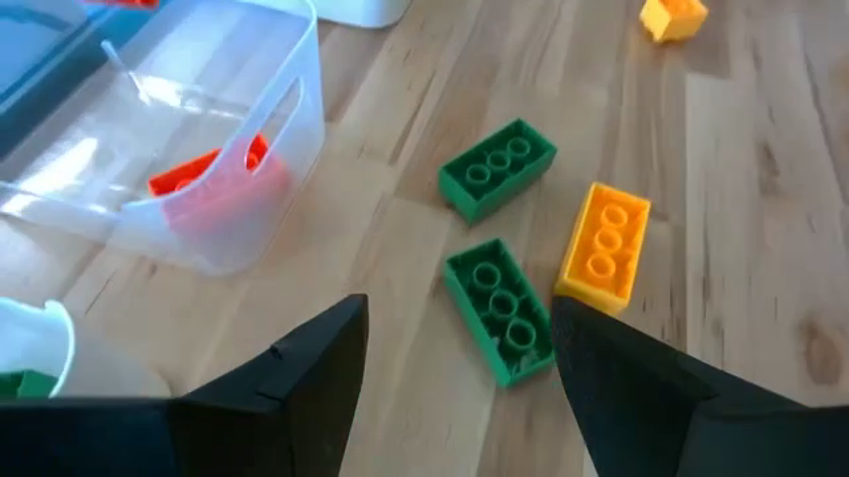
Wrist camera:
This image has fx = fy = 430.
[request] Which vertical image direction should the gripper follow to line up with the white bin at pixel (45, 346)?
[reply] down
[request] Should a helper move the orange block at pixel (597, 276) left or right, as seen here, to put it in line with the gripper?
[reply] left
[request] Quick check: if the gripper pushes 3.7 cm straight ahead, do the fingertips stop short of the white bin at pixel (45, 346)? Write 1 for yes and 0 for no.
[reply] 1
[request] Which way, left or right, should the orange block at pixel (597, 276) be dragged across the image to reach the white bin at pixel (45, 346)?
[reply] left
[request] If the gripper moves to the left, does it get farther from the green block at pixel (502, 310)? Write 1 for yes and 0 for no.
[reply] 1
